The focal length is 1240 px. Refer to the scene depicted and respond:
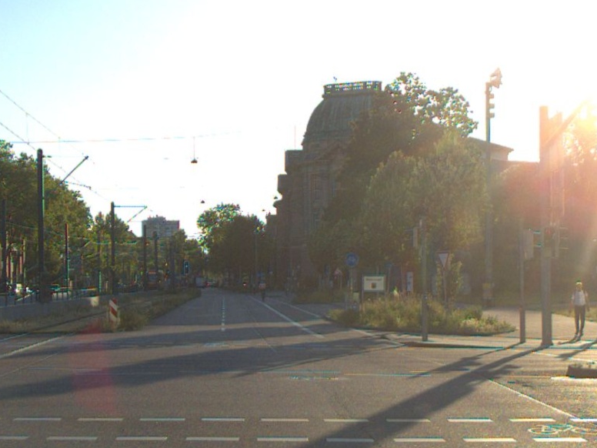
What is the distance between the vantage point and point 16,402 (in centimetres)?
1614

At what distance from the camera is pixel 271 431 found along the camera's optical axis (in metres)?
13.0

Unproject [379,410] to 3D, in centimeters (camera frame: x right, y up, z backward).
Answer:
(99, -217, -1512)

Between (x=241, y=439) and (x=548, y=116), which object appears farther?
(x=548, y=116)

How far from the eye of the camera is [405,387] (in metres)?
18.6

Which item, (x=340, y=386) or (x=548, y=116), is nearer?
(x=340, y=386)

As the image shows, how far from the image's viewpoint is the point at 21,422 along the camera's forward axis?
13760 millimetres

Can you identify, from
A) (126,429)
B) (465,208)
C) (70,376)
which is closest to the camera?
(126,429)

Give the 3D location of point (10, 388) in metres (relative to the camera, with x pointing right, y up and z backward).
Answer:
(-4.28, -2.32, -18.28)

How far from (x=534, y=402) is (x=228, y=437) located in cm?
532

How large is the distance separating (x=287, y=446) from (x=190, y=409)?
3655 mm

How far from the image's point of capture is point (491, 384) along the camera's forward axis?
62.1 ft

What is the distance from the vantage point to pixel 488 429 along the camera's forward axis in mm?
13354

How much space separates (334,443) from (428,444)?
0.91m

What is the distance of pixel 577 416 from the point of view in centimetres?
1457

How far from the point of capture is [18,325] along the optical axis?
41.5 metres

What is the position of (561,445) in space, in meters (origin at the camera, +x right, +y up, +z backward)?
(2.53, -2.02, -11.92)

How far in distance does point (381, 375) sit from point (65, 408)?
23.0ft

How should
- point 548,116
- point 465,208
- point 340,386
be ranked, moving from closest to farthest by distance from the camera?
point 340,386 → point 548,116 → point 465,208

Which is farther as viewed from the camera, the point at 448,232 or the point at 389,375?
the point at 448,232

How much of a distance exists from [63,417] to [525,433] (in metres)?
5.29

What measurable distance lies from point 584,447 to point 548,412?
3.10m

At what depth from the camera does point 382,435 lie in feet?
41.6
